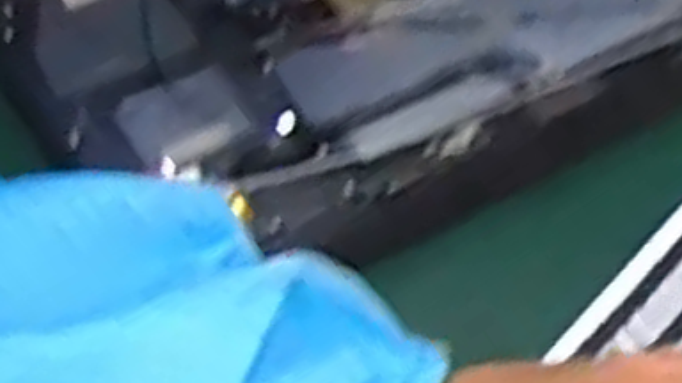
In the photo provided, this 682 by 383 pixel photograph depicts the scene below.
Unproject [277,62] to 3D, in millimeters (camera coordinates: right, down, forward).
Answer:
(-18, -37, 379)

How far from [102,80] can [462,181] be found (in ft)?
0.347

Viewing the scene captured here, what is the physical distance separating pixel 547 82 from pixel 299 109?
0.072 meters

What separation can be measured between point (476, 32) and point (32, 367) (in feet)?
0.579

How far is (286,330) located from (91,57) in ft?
0.455

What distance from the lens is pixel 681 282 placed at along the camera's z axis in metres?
0.356

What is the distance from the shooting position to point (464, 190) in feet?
1.191

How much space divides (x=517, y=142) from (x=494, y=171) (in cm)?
1.0

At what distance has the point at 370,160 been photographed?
14.00 inches

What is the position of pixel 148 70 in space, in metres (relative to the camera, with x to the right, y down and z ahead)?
(-0.054, -0.035, 0.379)

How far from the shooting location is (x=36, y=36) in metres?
0.389

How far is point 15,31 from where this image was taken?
0.393 meters

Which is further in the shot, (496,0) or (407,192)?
(496,0)

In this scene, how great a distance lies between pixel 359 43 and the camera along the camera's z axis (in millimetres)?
385

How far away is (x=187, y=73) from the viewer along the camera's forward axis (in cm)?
37.7

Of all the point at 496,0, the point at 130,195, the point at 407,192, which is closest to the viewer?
the point at 130,195

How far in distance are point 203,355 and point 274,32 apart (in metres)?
0.147

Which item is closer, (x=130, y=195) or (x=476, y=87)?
(x=130, y=195)

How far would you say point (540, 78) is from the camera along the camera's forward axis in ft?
1.222

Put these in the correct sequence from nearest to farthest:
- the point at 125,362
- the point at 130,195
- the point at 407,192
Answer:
the point at 125,362
the point at 130,195
the point at 407,192

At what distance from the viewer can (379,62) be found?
378mm

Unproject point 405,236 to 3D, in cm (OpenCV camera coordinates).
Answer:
(1.8, 1.3, 36.1)

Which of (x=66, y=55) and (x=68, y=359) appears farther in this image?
(x=66, y=55)
